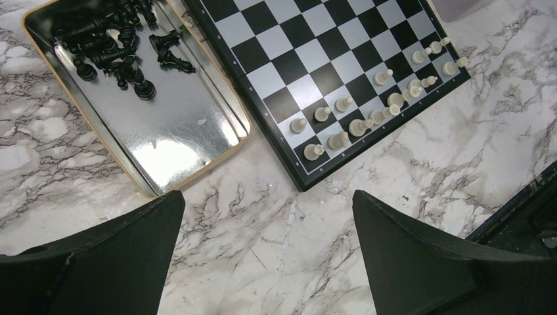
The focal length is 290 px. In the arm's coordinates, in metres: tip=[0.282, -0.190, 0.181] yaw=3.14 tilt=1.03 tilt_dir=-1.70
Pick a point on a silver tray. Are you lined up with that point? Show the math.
Silver tray: at (167, 136)
Where the gripper would land, going straight down: (240, 200)
Offset right in the image ≈ -0.077 m
Offset up in the image ≈ 0.066 m
Image right, in the arm's axes = (cos(yaw), sin(yaw)) = (cos(3.14), sin(3.14)) = (-1.000, 0.002)
Image up, in the arm's axes = (-sin(yaw), cos(yaw)) = (-0.002, -1.000)
Move = offset right × image right + offset up × image up = -0.077 × (-1.000, 0.002) + 0.066 × (-0.002, -1.000) = (0.077, -0.066) m
Target = tip + move = (0.282, -0.190) + (0.077, -0.066) = (0.359, -0.256) m
Length of the move = √(0.077² + (-0.066)²) = 0.101 m
Lined up (within 0.02 m)? 0.101 ≥ 0.02, so no
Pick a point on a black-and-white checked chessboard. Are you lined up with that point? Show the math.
Black-and-white checked chessboard: at (304, 49)
Where the gripper would land, going straight down: (240, 200)
Offset right in the image ≈ 0.068 m
Offset up in the image ≈ 0.170 m
Image right, in the arm's axes = (cos(yaw), sin(yaw)) = (cos(3.14), sin(3.14)) = (-1.000, 0.002)
Image up, in the arm's axes = (-sin(yaw), cos(yaw)) = (-0.002, -1.000)
Move = offset right × image right + offset up × image up = 0.068 × (-1.000, 0.002) + 0.170 × (-0.002, -1.000) = (-0.068, -0.170) m
Target = tip + move = (0.282, -0.190) + (-0.068, -0.170) = (0.214, -0.360) m
Length of the move = √((-0.068)² + (-0.170)²) = 0.183 m
Lined up (within 0.02 m)? 0.183 ≥ 0.02, so no
